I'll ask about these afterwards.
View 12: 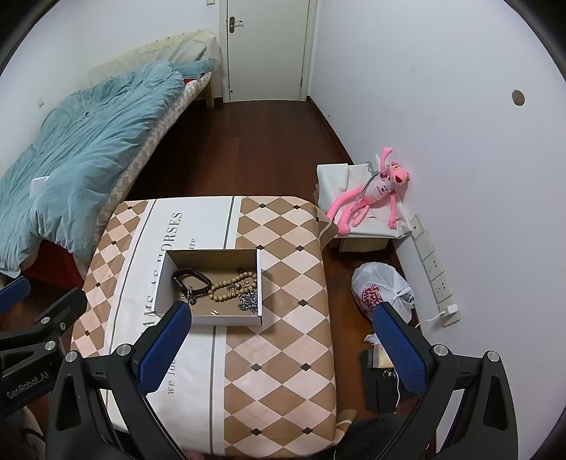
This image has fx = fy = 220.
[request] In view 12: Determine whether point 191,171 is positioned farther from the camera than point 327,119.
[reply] No.
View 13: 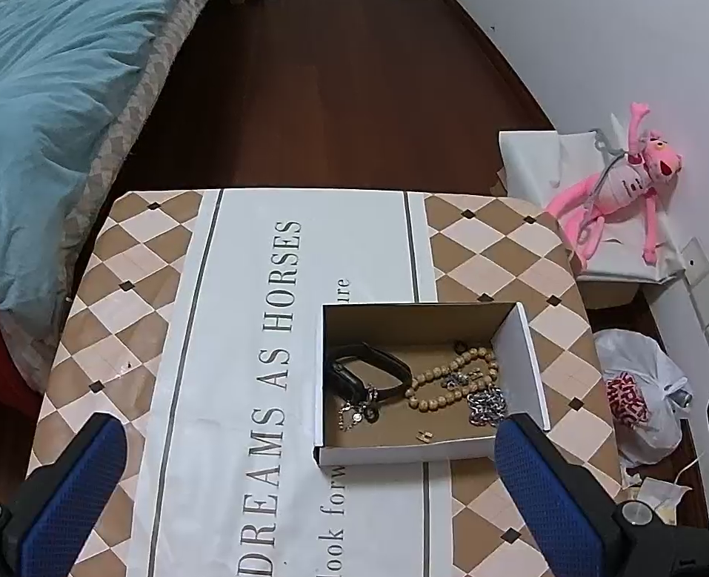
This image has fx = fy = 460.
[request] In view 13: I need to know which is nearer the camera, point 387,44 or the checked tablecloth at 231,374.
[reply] checked tablecloth at 231,374
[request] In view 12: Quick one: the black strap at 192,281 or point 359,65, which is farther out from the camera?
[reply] point 359,65
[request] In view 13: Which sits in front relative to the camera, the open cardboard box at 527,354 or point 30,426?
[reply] open cardboard box at 527,354
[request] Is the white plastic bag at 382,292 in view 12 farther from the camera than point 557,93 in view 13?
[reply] No.
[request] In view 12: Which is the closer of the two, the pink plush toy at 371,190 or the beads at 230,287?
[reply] beads
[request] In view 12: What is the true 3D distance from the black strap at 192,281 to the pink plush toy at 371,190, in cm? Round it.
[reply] 77
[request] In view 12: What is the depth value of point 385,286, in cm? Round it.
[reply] 72
